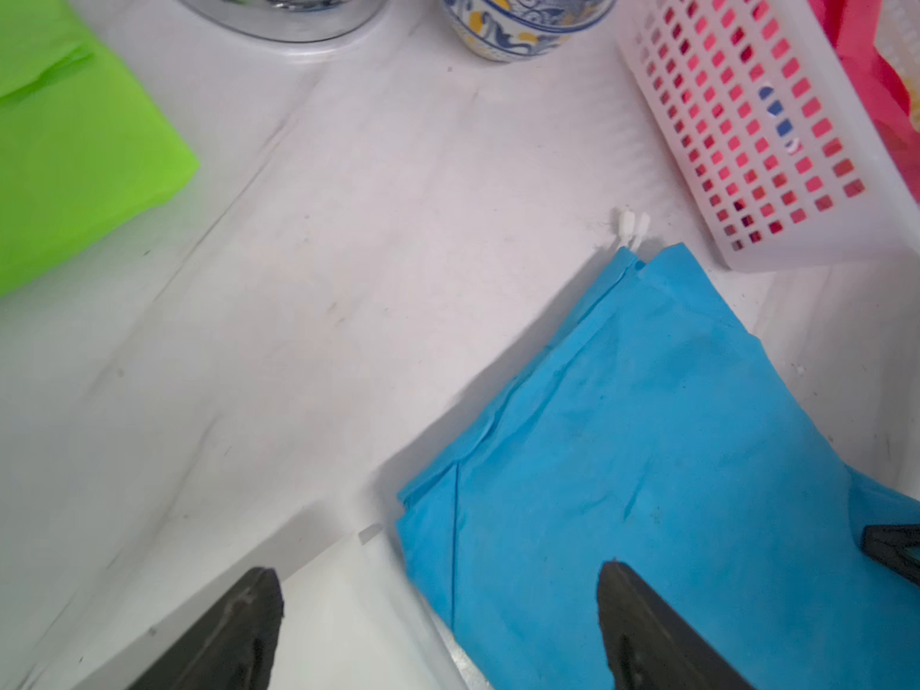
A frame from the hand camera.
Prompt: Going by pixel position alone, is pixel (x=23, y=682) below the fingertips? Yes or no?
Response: Yes.

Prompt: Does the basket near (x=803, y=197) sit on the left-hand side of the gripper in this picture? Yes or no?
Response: No.

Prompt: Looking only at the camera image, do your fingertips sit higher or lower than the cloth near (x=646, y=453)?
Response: Lower.

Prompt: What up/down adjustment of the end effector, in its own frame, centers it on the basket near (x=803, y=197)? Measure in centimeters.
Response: Up 6.3 cm.

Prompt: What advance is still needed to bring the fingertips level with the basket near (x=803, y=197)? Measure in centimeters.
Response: Around 15.6 cm.

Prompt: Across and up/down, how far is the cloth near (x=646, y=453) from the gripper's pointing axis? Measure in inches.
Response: Right 4.9 in, then down 2.3 in.

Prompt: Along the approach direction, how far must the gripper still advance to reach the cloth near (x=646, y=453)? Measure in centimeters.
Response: Around 11.1 cm.

